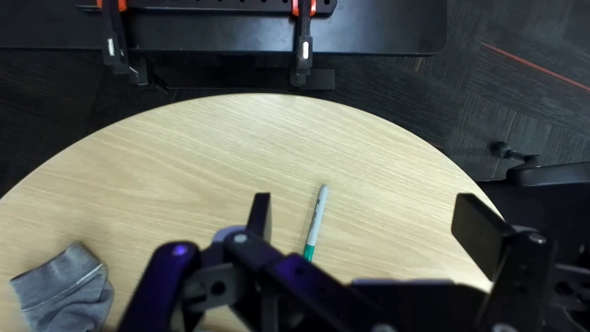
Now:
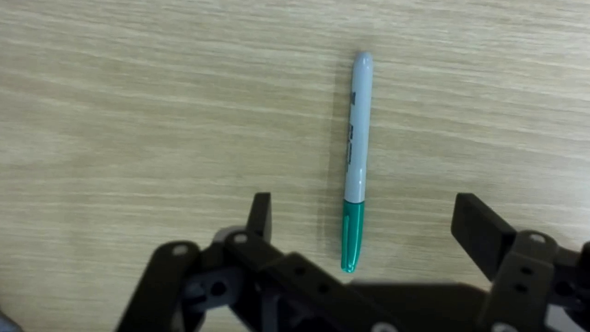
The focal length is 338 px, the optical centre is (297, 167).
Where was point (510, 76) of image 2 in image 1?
[376, 205]
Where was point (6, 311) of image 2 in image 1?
[116, 276]
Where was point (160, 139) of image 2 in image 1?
[235, 201]
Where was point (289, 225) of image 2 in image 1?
hidden
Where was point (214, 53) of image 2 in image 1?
[269, 173]
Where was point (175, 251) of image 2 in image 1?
on the gripper
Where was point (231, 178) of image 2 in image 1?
hidden
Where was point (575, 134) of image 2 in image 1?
[399, 233]
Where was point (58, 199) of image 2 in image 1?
[176, 219]
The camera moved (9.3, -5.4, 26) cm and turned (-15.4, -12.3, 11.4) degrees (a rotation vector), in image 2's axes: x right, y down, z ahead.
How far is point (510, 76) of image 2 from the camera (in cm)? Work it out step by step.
Same point in image 1: (376, 205)
Lens distortion: small
With the camera's turn undone = (376, 205) rotated by (15.4, 12.3, -11.4) degrees = (457, 87)
Shift in x = 457 - 510 = -53 px
Pixels from centre = 457 - 297 = 160 px
Depth = (focal length × move right - pixels from centre × move ahead) / shift = (338 × 9.3 - 160 × 26) / (-53) = (3143.4 - 4160) / (-53) = -1016.6 / (-53) = 19.2 cm
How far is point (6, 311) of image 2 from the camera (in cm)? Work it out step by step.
Same point in image 1: (116, 276)
Lens distortion: small
With the camera's turn undone = (116, 276) rotated by (15.4, 12.3, -11.4) degrees = (221, 200)
Shift in x = 221 - 6 = 215 px
Pixels from centre = 221 - 297 = -76 px
Depth = (focal length × move right - pixels from centre × move ahead) / shift = (338 × 9.3 - (-76) × 26) / 215 = (3143.4 - (-1976)) / 215 = 5119.4 / 215 = 23.8 cm
